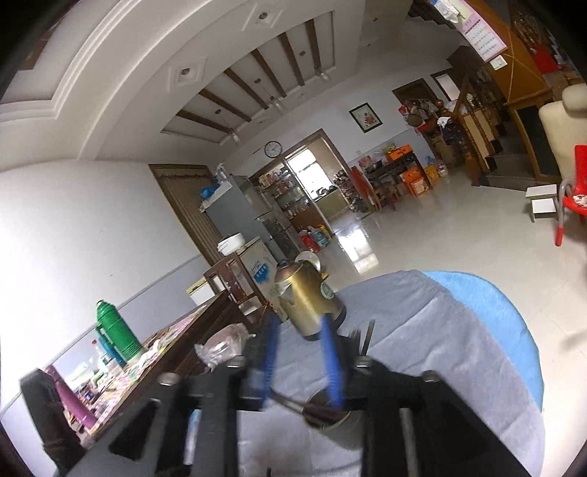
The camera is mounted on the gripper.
the cup seen at x=330, y=414 or the spot at pixel x=449, y=239 farther away	the spot at pixel x=449, y=239
range delta the spot at pixel x=334, y=216 minus the spot at pixel x=141, y=336	3.46 meters
larger camera distance the spot at pixel x=318, y=246 or the spot at pixel x=150, y=140	the spot at pixel x=318, y=246
distance between the spot at pixel x=361, y=89 and the cup seen at x=330, y=414	5.02 meters
sensor-to-spot at pixel x=192, y=102 distance	2.03 meters
real distance the spot at pixel x=334, y=216 to the spot at pixel x=318, y=246	1.05 meters
the spot at pixel x=361, y=89 camera distance	3.48 meters
